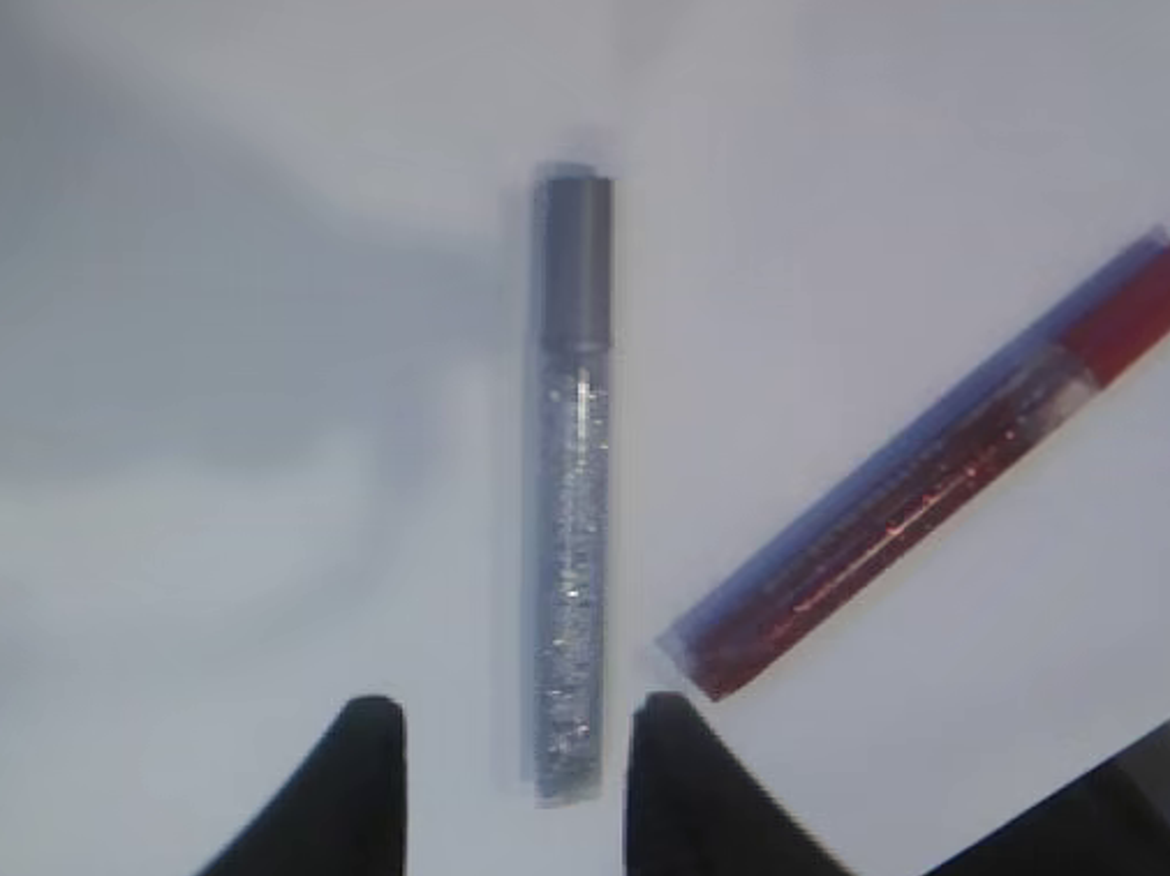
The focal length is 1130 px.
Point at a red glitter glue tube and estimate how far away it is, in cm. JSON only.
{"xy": [1002, 410], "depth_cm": 21.9}
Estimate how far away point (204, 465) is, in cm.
22.1
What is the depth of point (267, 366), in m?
0.218
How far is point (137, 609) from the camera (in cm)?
22.8
